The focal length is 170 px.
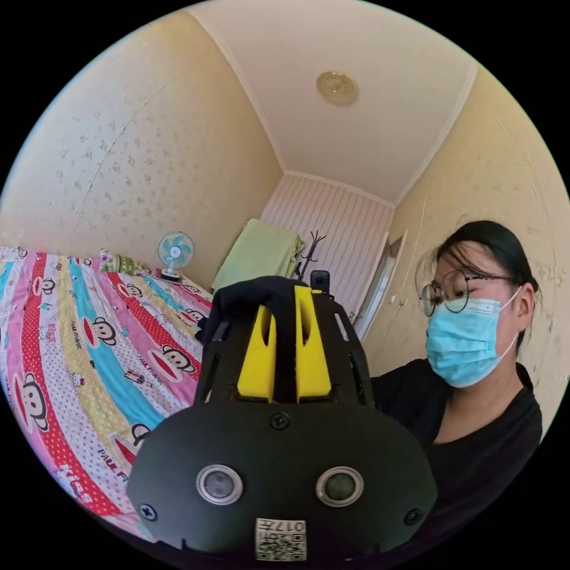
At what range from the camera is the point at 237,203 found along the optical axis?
2.045m

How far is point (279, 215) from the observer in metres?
2.575

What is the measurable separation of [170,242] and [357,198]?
8.920 feet

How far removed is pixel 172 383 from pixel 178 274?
1316 millimetres

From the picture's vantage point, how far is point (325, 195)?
2.473 meters

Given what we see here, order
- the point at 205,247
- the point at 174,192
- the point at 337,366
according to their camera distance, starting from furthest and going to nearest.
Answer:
the point at 205,247
the point at 174,192
the point at 337,366

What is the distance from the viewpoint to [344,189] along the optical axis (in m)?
2.427

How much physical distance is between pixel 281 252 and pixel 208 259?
101.1 centimetres

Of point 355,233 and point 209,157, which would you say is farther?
point 355,233

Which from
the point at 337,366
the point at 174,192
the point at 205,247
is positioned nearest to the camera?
the point at 337,366

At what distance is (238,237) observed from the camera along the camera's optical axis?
7.718 ft

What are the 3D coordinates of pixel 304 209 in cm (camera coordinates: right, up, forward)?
(24.4, 131.9, 251.4)

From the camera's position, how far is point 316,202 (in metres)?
2.490

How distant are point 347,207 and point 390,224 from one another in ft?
2.486

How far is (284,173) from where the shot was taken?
2.587m

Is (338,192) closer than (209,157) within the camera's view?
No

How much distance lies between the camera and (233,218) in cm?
212.2

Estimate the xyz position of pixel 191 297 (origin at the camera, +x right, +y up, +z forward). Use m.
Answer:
(-0.836, -0.053, 1.289)

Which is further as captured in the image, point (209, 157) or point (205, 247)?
point (205, 247)

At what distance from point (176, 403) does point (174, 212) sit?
1.653 m

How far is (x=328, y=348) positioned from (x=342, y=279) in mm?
2445

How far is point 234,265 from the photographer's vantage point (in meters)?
2.302

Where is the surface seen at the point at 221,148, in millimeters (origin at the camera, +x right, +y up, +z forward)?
(-729, 1541, 1326)
